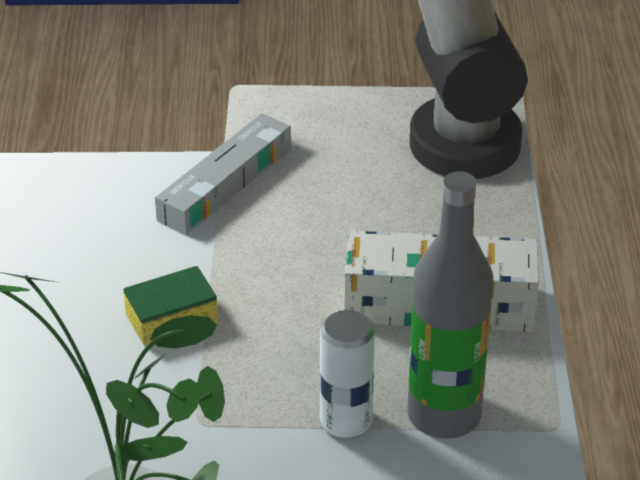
estimated depth of the can seen at (346, 373) (cm)	170
the box seen at (222, 174) vs the bottle seen at (450, 320) closest	bottle
the sponge seen at (168, 300) distance to camera (cm)	186
the spot at (443, 435) depth estimate (cm)	176
the spot at (199, 166) depth (cm)	204
depth reading for the spot at (414, 58) (cm)	353
the spot at (438, 146) distance from viewpoint (cm)	207
the spot at (491, 262) distance from lens (cm)	185
